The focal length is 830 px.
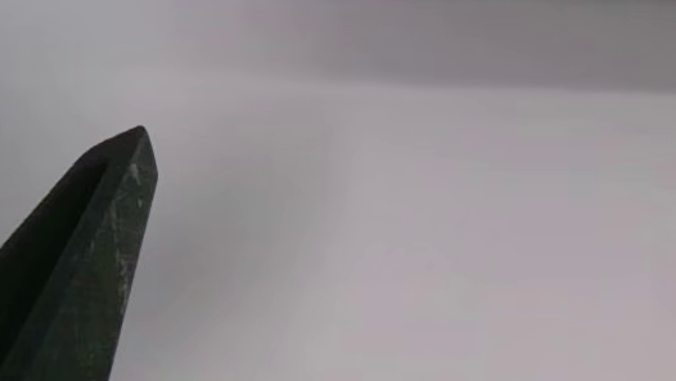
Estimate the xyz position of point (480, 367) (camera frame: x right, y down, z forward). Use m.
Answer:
(0.054, 0.066, 0.307)

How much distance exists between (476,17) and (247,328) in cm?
16.1

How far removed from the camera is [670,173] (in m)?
0.33

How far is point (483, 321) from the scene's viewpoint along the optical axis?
313 millimetres

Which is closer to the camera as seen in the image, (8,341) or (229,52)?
(8,341)

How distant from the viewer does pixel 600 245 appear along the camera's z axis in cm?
31.9

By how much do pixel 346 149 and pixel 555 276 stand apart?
0.10 metres

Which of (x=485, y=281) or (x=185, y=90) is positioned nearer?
(x=485, y=281)

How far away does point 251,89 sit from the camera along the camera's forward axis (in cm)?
34.7

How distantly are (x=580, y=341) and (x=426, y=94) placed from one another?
4.60 inches

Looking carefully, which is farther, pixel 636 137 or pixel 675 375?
pixel 636 137

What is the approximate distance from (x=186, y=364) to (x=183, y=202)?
0.06 metres

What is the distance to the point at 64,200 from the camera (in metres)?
0.11

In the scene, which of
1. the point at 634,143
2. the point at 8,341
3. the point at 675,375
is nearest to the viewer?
the point at 8,341

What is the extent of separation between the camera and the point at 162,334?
31.7 centimetres

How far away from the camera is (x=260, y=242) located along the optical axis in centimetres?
32.7

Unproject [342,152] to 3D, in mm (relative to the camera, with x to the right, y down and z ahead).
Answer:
(3, -15, 337)

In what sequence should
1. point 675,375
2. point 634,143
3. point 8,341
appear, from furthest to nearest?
1. point 634,143
2. point 675,375
3. point 8,341

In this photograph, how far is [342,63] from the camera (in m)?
0.35

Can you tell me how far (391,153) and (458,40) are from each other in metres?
0.06

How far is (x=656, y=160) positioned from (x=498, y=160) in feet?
0.21

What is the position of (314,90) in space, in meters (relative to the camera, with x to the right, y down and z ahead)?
(-0.009, -0.041, 0.346)

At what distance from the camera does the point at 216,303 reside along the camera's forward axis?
0.32m
